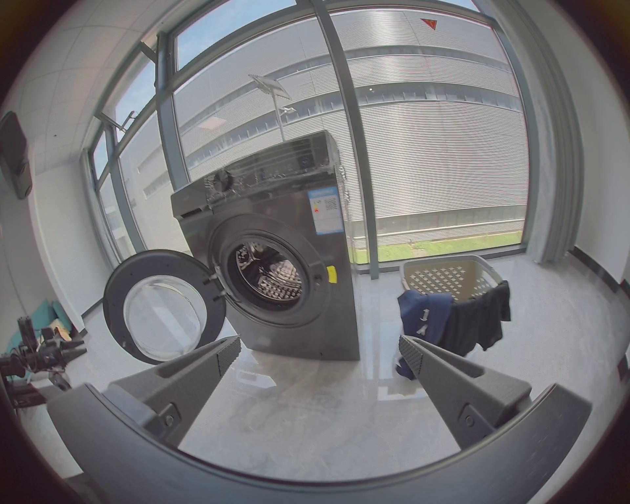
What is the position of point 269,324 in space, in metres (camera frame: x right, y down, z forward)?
(-0.186, 0.291, 0.646)

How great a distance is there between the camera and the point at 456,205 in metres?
0.989

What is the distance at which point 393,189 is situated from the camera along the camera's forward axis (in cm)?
104.8

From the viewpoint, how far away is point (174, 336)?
17.84 inches

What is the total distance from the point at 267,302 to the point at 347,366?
0.446 metres

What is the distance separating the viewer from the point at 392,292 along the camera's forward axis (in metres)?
1.014

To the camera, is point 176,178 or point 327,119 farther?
point 176,178

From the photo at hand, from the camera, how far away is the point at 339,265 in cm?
45.5

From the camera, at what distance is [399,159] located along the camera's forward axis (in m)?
0.957

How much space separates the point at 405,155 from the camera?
93.4cm

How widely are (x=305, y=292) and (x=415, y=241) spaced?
1038 mm

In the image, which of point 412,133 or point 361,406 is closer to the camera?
point 361,406

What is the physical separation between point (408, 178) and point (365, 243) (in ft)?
1.804

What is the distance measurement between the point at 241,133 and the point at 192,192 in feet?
2.933

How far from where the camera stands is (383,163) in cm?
99.0

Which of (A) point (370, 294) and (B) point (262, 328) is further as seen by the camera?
(A) point (370, 294)

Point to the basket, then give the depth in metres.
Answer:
(446, 276), 0.647 metres

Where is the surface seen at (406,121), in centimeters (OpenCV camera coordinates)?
(57.4, -82.3, 83.4)
